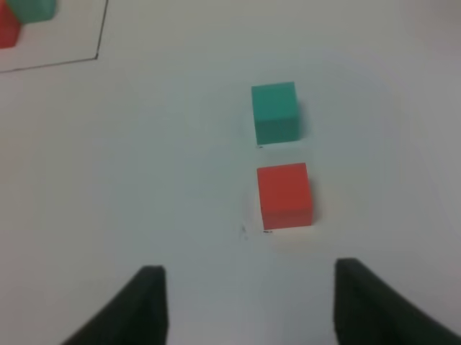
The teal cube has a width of 1.6 in.
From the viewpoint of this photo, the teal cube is 15.0 in away.
